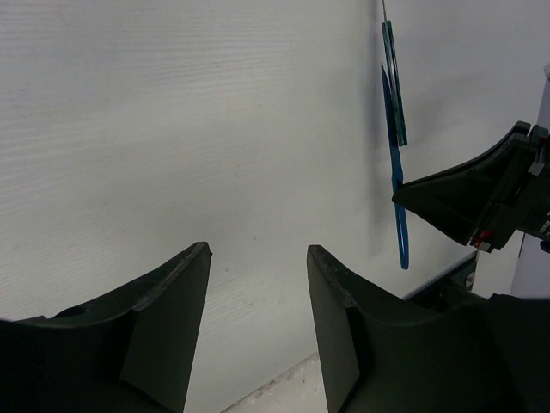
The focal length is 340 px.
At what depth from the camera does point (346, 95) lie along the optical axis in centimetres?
33.0

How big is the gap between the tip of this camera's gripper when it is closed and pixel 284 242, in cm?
19.6

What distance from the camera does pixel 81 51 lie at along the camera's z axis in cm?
20.5

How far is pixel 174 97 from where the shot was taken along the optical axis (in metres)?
0.243

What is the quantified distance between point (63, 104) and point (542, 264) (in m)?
0.875

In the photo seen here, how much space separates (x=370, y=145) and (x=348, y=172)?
0.040 m

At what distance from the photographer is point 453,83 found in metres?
0.418

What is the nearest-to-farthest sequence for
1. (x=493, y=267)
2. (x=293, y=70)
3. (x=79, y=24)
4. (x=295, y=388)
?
1. (x=79, y=24)
2. (x=293, y=70)
3. (x=295, y=388)
4. (x=493, y=267)

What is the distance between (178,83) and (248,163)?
0.087 m

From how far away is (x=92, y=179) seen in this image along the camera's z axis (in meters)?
0.230

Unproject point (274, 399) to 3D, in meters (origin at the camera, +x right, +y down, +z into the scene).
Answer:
(0.004, 0.231, 0.410)

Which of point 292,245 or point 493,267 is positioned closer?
point 292,245

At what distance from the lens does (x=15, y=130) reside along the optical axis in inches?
7.83

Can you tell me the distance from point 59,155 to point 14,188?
33 mm

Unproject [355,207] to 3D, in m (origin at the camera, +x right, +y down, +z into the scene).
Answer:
(0.096, -0.005, 0.387)

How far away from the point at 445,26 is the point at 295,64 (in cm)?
21.6

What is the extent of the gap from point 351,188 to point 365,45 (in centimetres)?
14.4

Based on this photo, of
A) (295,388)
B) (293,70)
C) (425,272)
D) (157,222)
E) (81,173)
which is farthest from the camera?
(425,272)

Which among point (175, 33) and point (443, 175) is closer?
point (175, 33)

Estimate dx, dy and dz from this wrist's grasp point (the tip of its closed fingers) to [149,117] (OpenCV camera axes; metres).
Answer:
(-0.082, -0.084, 0.088)

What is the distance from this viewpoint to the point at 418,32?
14.12 inches

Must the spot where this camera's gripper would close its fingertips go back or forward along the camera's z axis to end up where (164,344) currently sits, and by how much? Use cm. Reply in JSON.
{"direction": "back", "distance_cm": 5.8}

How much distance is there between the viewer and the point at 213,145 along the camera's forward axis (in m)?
0.271

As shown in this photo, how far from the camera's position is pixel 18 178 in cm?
20.7

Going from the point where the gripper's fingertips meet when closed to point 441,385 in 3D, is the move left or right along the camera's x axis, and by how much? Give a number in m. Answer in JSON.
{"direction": "right", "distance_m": 0.028}

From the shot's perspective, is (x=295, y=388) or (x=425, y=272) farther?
(x=425, y=272)

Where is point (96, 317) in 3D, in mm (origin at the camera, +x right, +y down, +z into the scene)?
(-35, 21, 67)
